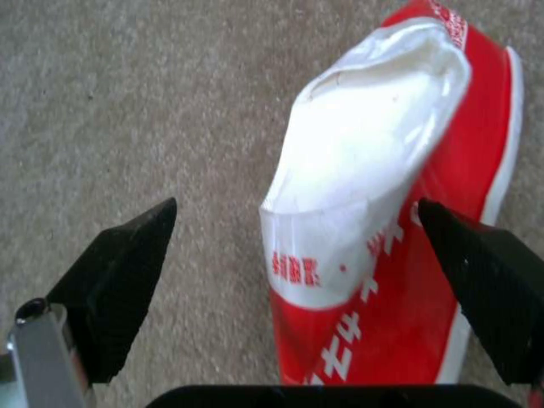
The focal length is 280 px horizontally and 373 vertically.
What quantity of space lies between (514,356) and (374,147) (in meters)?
0.062

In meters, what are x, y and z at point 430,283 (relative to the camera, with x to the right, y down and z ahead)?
(0.066, 0.024, 0.114)

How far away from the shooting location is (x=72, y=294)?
0.220 ft

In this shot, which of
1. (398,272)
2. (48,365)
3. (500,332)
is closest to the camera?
(48,365)

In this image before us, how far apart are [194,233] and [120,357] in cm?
8.8

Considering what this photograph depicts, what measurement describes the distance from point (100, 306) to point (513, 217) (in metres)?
0.184

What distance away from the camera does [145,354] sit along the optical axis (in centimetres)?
15.4

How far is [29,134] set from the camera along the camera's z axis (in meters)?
0.194

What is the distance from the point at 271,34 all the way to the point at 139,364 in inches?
6.68

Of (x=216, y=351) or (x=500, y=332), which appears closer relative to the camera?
(x=500, y=332)

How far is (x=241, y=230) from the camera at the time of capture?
160 mm

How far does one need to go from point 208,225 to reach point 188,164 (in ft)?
0.109

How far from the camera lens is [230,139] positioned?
0.564 feet

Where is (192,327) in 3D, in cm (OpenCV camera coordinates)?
(-4.4, 5.1, 15.3)

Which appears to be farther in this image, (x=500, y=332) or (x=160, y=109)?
(x=160, y=109)

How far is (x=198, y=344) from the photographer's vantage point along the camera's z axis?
150 millimetres

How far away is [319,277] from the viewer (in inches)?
4.17

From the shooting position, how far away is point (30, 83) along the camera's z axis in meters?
0.203

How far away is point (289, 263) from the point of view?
10.8 cm

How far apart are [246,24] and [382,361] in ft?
0.555

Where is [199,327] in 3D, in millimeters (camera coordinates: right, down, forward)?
(-41, 51, 152)

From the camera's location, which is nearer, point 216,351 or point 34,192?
point 216,351

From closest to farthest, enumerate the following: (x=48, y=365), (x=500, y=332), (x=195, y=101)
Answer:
(x=48, y=365) < (x=500, y=332) < (x=195, y=101)
